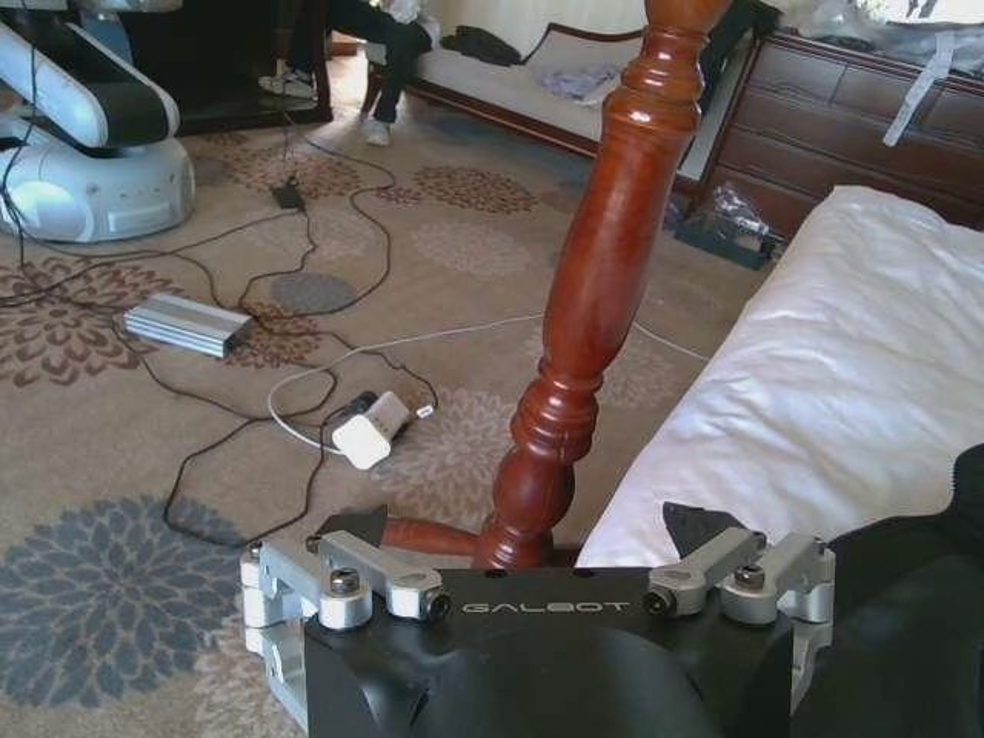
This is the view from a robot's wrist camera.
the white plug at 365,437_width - 9.9 cm.
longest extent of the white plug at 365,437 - 18.0 cm.
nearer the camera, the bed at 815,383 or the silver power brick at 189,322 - The bed.
